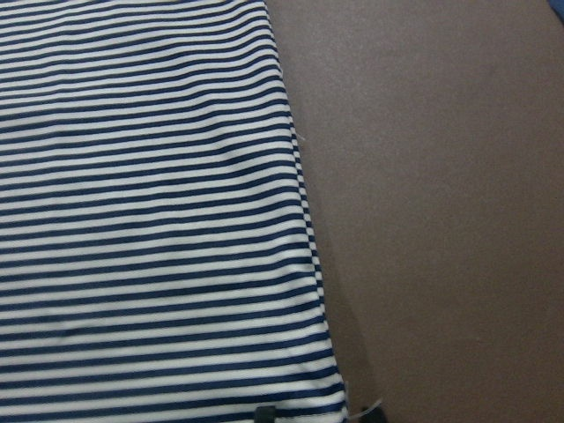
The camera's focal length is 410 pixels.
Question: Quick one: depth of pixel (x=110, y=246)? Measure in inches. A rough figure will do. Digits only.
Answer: 7

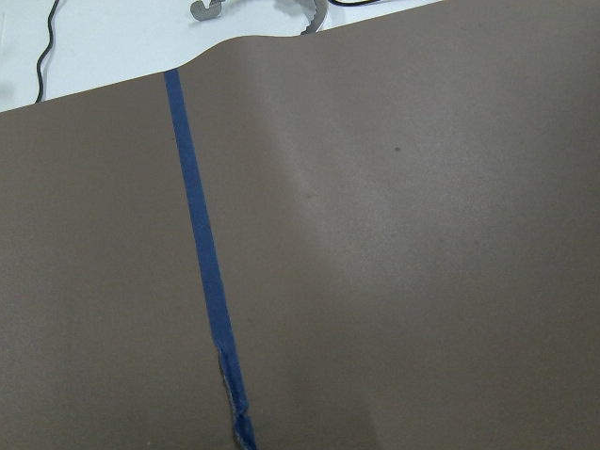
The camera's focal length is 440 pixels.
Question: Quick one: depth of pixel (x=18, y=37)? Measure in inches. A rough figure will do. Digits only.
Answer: 20

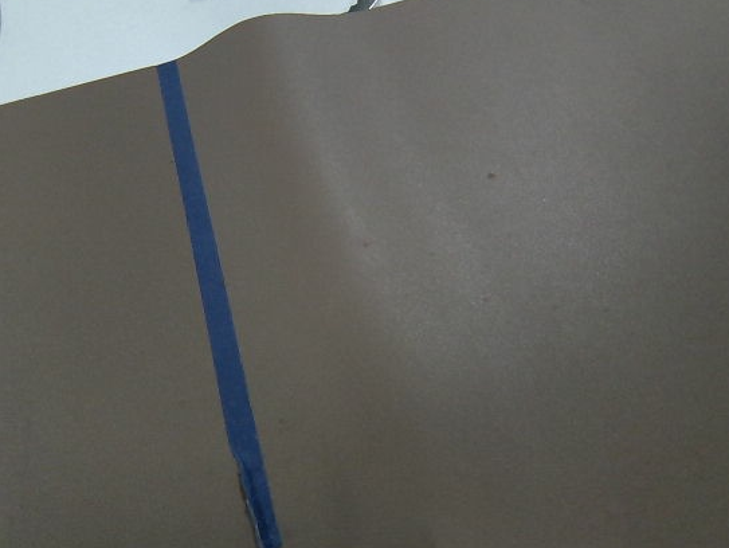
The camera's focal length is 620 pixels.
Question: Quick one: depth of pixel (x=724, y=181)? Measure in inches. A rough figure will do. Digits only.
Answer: 10

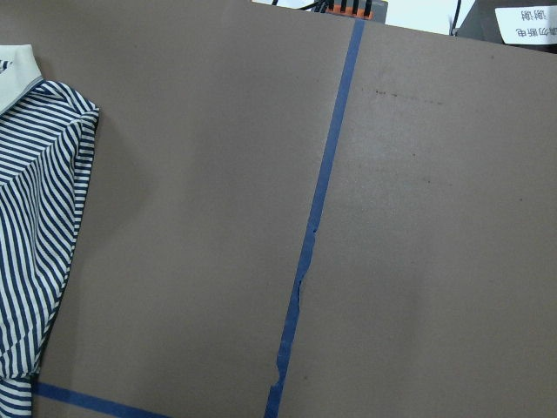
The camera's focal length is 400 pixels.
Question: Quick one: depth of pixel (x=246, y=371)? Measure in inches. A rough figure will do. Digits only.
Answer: 13

